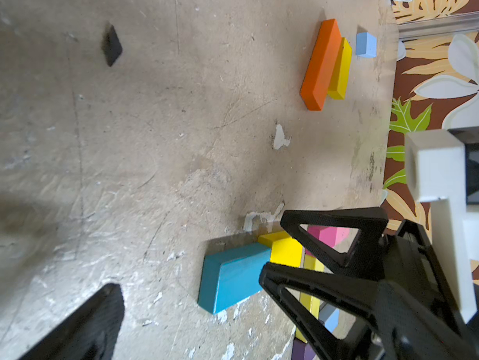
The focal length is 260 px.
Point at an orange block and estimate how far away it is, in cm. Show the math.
Location: (315, 87)
Edge pixels: (308, 108), (335, 20)
Size in pixels = √((335 - 308)² + (108 - 20)²) = 92 px
Actual size ≈ 9.5 cm
Depth = focal length · actual size / size in pixels = 260 · 9.5 / 92 = 26.8 cm
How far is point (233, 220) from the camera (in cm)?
18.9
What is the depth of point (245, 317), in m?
0.214
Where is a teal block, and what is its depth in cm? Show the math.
Location: (231, 268)
Edge pixels: (227, 250), (241, 300)
Size in pixels = √((241 - 227)² + (300 - 250)²) = 52 px
Actual size ≈ 3.4 cm
Depth = focal length · actual size / size in pixels = 260 · 3.4 / 52 = 17.0 cm
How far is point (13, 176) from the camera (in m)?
0.089
